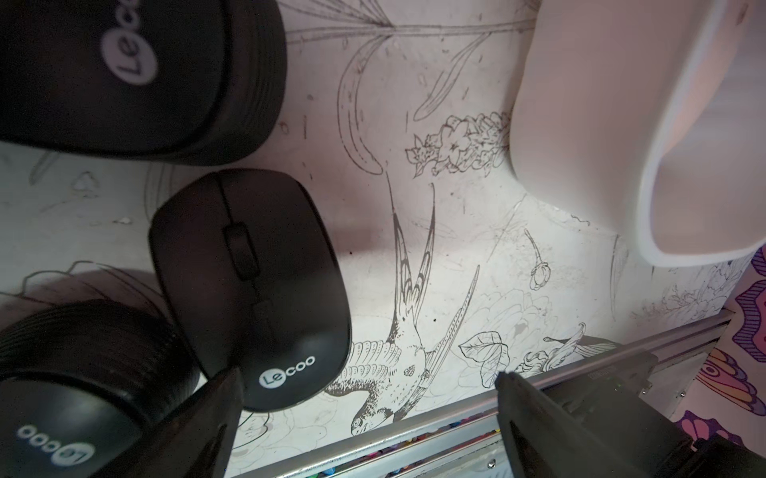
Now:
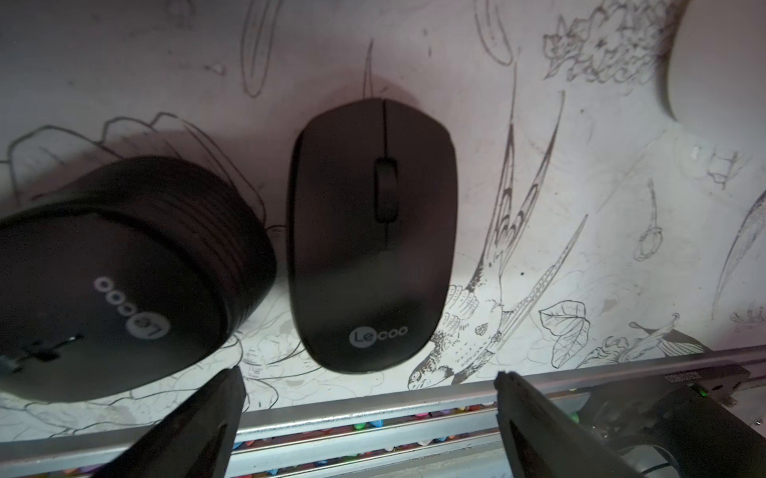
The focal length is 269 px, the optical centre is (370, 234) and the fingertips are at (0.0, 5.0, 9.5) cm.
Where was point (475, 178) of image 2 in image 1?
[373, 257]
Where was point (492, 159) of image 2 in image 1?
[384, 241]
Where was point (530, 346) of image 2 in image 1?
[458, 375]
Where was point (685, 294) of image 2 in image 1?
[584, 307]
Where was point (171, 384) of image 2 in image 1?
out of view
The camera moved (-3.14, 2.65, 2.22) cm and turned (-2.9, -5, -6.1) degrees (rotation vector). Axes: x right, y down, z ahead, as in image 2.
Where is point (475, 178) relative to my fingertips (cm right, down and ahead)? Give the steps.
Same point in image 1: (373, 257)
Lens distortion: small
Corrected for the turn = (373, 257) rotated by (2.9, 5, 6.1) degrees = (395, 245)
Disparity in x = 395 − 475 = -80 px
Pixels from centre = 395 − 370 = 25 px
Depth = (focal length × move right − pixels from centre × move ahead) ÷ disparity = (269 × (-3.14) − 25 × 2.22) ÷ (-80) = (-844.66 − 55.5) ÷ (-80) = -900.16 ÷ (-80) = 11.3 cm
Right of the camera = (x − centre x) × depth ÷ focal length = (475 − 370) × 11.3 ÷ 269 = 4.4 cm
Down from the camera = (y − centre y) × depth ÷ focal length = (178 − 234) × 11.3 ÷ 269 = -2.4 cm
From the fingertips = (right, down, depth) − fingertips = (4.4, -2.4, 11.3) − (0.0, 5.0, 9.5) = (4.4, -7.4, 1.8) cm
Between the fingers? no
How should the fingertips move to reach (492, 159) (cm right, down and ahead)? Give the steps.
Same point in image 1: (384, 241)
Lens distortion: small
Corrected for the turn = (384, 241) rotated by (2.9, 5, 6.1) degrees = (408, 230)
Disparity in x = 408 − 492 = -84 px
Pixels from centre = 408 − 370 = 38 px
Depth = (focal length × move right − pixels from centre × move ahead) ÷ disparity = (269 × (-3.14) − 38 × 2.22) ÷ (-84) = (-844.66 − 84.36) ÷ (-84) = -929.02 ÷ (-84) = 11.1 cm
Right of the camera ≈ 5.0 cm
Down from the camera ≈ -2.9 cm
From the fingertips = (right, down, depth) − fingertips = (5.0, -2.9, 11.1) − (0.0, 5.0, 9.5) = (5.0, -7.9, 1.6) cm
Between the fingers? no
